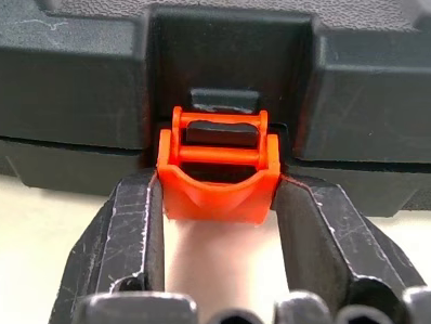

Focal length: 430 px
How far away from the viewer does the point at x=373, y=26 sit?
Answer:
approximately 3.7 inches
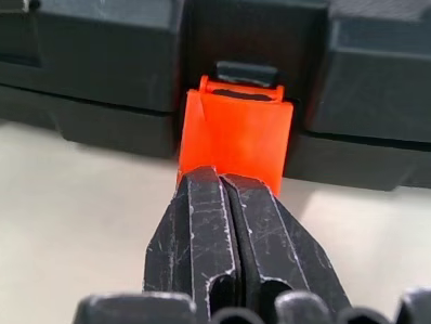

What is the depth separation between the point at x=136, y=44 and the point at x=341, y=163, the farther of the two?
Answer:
approximately 0.9 inches
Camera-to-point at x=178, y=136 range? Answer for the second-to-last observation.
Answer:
approximately 4.0 inches
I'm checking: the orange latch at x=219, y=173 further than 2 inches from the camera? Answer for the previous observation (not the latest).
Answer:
yes
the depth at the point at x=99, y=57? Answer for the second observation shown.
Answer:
approximately 4.4 inches
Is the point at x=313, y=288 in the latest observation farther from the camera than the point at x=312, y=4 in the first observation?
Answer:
no
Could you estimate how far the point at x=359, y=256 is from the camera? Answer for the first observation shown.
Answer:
approximately 2.7 inches
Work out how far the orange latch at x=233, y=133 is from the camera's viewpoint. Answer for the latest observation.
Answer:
approximately 4.1 inches
